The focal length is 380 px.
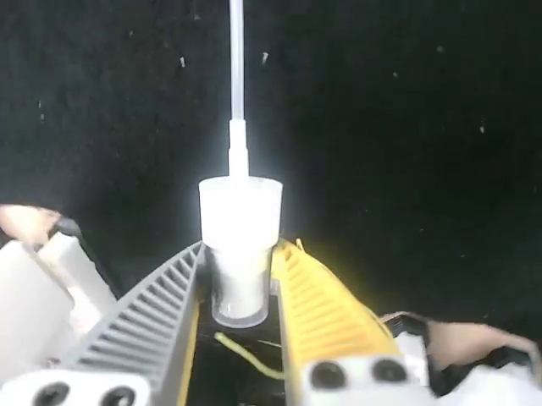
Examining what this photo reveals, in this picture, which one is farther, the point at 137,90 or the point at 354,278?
the point at 354,278

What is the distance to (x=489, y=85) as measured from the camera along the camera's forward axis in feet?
0.441

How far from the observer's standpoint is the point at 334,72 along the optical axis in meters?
0.140

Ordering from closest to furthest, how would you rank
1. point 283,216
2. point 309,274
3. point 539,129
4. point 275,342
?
point 309,274
point 539,129
point 283,216
point 275,342

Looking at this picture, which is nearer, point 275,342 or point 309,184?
point 309,184

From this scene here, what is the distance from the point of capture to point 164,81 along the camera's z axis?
15.2 centimetres

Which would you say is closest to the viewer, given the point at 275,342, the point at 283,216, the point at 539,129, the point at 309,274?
the point at 309,274

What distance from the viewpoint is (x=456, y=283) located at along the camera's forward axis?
0.177 m

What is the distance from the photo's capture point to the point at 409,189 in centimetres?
15.8

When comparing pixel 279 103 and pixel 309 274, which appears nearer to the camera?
pixel 309 274

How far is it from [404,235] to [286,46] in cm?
9.4

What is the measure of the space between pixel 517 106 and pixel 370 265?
0.086m

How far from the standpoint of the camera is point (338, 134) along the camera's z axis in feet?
0.495

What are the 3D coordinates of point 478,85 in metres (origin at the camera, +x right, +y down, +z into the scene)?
(0.075, -0.040, 0.135)

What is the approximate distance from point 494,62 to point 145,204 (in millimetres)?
151

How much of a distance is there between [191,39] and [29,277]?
13.0cm

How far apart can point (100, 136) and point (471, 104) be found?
14.8 centimetres

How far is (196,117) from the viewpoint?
0.514ft

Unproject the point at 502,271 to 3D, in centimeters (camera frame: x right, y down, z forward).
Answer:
(10.6, 3.2, 17.0)

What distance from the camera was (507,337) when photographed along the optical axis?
0.187 meters

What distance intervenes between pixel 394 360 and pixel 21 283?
0.549ft

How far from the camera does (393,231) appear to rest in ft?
0.552

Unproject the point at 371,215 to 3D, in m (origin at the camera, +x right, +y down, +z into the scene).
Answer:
(0.047, 0.007, 0.166)
